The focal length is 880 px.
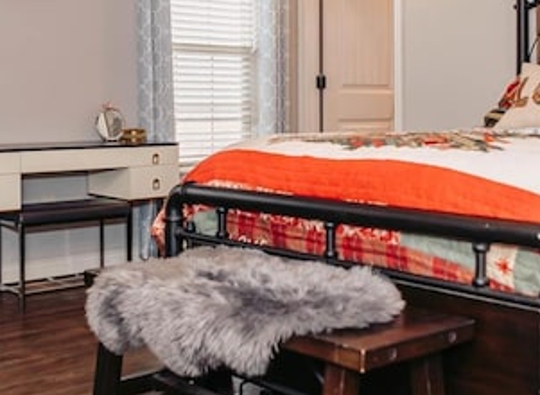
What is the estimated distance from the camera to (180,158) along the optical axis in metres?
5.42

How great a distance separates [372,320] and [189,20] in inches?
145

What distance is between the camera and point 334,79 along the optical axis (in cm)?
600

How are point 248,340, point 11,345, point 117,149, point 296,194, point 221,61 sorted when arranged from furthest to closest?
point 221,61 > point 117,149 > point 11,345 > point 296,194 > point 248,340

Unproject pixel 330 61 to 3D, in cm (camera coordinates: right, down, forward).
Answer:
(42, -93, 599)

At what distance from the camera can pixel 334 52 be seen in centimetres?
600

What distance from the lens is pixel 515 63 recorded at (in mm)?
4634

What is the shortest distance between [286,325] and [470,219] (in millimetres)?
501

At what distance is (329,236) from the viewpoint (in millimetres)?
2539

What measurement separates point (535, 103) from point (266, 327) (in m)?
2.16

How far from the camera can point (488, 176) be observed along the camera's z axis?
7.10 feet

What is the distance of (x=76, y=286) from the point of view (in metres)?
4.80

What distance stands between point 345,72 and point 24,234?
2585 millimetres

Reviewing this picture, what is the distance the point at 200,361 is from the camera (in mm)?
2168

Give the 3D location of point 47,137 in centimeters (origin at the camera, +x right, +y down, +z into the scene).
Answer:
(-122, -33, 489)

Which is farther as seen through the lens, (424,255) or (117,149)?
(117,149)

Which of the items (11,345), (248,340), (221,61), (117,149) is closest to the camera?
(248,340)

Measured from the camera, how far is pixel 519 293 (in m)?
2.07

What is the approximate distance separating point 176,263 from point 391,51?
162 inches

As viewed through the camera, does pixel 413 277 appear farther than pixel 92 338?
No

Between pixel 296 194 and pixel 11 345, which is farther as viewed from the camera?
pixel 11 345

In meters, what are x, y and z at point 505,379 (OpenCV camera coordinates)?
(0.55, 0.42, 2.08)

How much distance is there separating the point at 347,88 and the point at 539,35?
5.99 feet
